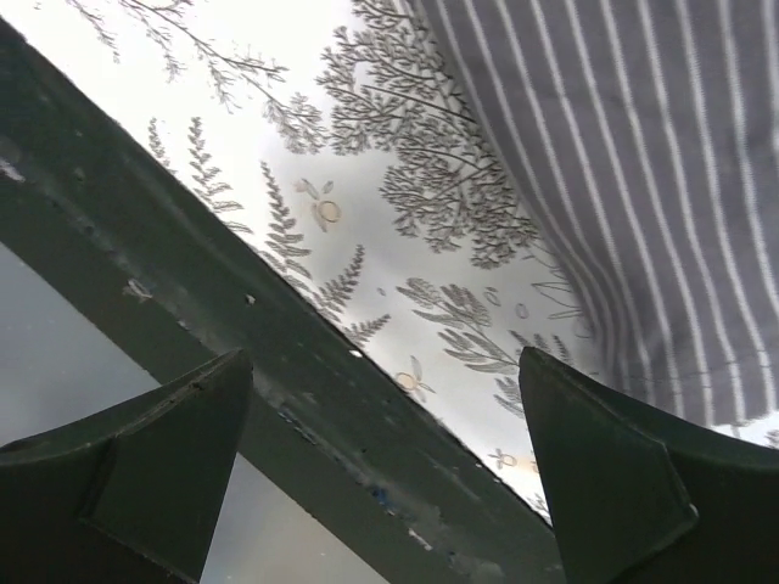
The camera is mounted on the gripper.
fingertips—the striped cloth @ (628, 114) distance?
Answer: approx. 9.4 cm
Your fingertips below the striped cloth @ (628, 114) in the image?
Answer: yes
